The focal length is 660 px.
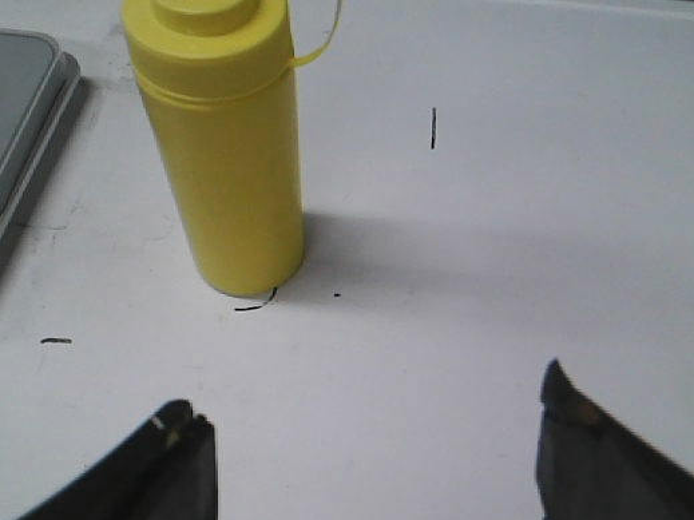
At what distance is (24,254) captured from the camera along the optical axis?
1.232 feet

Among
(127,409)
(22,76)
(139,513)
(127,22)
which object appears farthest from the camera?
(22,76)

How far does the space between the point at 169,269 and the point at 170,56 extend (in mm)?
166

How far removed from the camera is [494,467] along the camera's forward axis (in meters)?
0.32

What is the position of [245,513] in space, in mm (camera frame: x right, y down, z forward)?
(-46, 116, 302)

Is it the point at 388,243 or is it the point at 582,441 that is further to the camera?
the point at 388,243

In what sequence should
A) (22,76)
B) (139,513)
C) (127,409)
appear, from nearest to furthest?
(139,513), (127,409), (22,76)

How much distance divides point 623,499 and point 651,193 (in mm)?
376

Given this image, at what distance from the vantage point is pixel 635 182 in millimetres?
419

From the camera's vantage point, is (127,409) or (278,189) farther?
(127,409)

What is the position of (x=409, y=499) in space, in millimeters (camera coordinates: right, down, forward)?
(29, 111, 307)

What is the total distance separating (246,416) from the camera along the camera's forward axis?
1.075 feet

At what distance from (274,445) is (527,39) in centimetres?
35.2

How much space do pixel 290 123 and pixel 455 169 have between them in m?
0.17

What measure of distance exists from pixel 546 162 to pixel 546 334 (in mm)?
127

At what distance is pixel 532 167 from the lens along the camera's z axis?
1.388 feet

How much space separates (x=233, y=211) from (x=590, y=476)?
231mm

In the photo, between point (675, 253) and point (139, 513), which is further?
point (675, 253)

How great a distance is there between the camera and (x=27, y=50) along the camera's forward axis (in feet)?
1.35

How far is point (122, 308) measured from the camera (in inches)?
14.14

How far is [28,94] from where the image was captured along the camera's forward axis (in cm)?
39.3

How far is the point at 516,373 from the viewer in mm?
344

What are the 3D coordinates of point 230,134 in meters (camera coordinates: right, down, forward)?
(-0.045, -0.049, 0.259)
